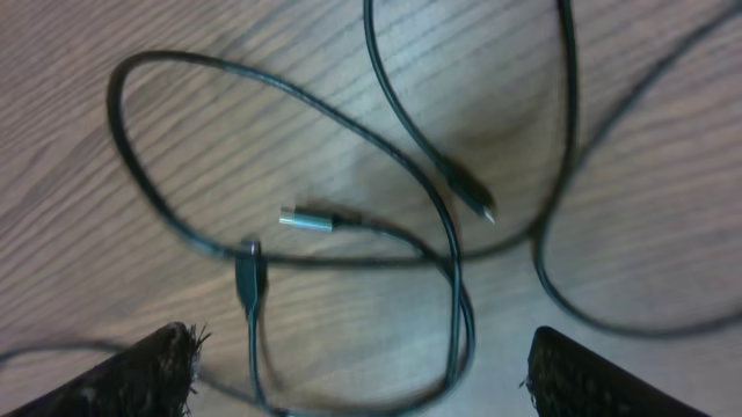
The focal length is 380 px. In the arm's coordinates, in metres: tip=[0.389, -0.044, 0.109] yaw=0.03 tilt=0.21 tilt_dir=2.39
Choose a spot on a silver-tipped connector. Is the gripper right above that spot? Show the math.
Silver-tipped connector: pixel (299, 218)
Where the gripper would land: (401, 212)
Error right in the image: about -0.058 m
Error up in the image: about -0.006 m
Image right, in the arm's axes = (cos(yaw), sin(yaw)) = (cos(0.03), sin(0.03)) = (1.000, 0.030)
Image up, in the arm's axes = (-sin(yaw), cos(yaw)) = (-0.030, 1.000)
Move = error right * image right + error up * image up = -0.058 * (1.000, 0.030) + (-0.006) * (-0.030, 1.000) = (-0.058, -0.008) m
Goal = tip + move = (0.389, -0.044) + (-0.058, -0.008) = (0.331, -0.052) m
Distance to move = sqrt((-0.058)^2 + (-0.008)^2) = 0.059 m
Lined up (within 0.02 m)? 0.059 >= 0.02, so no
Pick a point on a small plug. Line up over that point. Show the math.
Small plug: pixel (251, 270)
Where the gripper would land: (401, 212)
Error right in the image: about -0.090 m
Error up in the image: about -0.041 m
Image right, in the arm's axes = (cos(yaw), sin(yaw)) = (cos(0.03), sin(0.03)) = (1.000, 0.030)
Image up, in the arm's axes = (-sin(yaw), cos(yaw)) = (-0.030, 1.000)
Move = error right * image right + error up * image up = -0.090 * (1.000, 0.030) + (-0.041) * (-0.030, 1.000) = (-0.089, -0.044) m
Goal = tip + move = (0.389, -0.044) + (-0.089, -0.044) = (0.300, -0.088) m
Distance to move = sqrt((-0.089)^2 + (-0.044)^2) = 0.099 m
Lined up before the move (within 0.02 m)? 0.099 >= 0.02, so no
